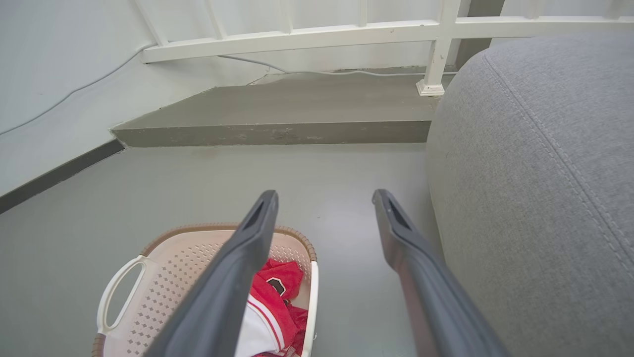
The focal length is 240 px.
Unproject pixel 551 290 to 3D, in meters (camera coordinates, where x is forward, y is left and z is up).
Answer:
(0.165, -0.167, -0.081)

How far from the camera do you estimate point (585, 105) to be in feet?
0.658

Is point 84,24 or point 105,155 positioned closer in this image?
point 84,24

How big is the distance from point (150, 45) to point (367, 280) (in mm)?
866

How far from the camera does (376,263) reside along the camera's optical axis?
1.485ft

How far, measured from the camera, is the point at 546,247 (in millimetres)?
174

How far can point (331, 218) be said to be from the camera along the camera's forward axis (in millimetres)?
532

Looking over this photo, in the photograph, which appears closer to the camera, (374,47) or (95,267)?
(95,267)

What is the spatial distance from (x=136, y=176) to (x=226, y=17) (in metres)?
0.584

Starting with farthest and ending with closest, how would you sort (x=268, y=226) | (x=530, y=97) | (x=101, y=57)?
(x=101, y=57)
(x=530, y=97)
(x=268, y=226)

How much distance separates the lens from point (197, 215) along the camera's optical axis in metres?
0.583

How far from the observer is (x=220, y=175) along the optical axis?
0.664 m

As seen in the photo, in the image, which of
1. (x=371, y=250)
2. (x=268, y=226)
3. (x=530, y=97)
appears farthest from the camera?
(x=371, y=250)

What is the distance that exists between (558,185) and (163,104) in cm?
99.0

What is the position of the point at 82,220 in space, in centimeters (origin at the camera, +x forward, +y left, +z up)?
(61.5, 61.4, -11.6)

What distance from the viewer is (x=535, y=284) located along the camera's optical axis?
0.581 ft

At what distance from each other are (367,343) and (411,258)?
1.249ft

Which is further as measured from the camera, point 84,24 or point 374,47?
point 374,47

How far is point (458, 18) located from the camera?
0.571m

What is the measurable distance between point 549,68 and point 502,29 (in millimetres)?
438

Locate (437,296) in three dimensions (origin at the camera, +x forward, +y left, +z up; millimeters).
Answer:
(61, -31, -31)

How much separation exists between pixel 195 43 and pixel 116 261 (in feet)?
1.929

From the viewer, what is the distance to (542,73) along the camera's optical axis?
0.247 meters
